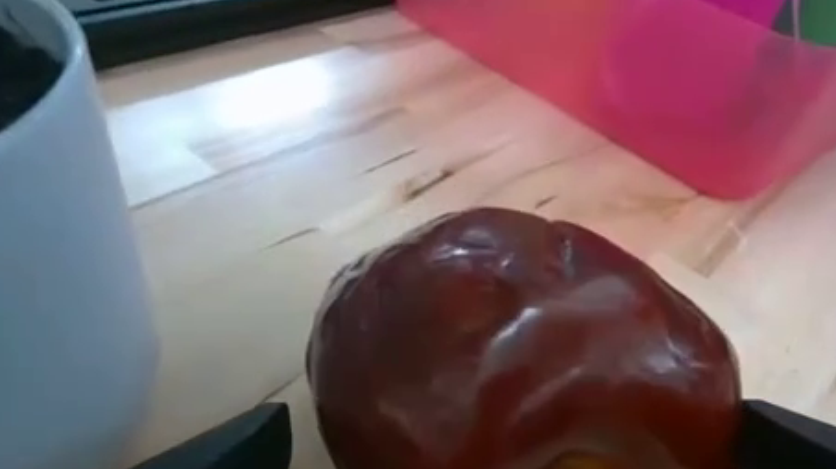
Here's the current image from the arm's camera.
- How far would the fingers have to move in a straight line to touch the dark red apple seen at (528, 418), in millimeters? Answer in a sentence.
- From the fingertips, the distance to the dark red apple seen at (528, 418) comes to 28 millimeters.
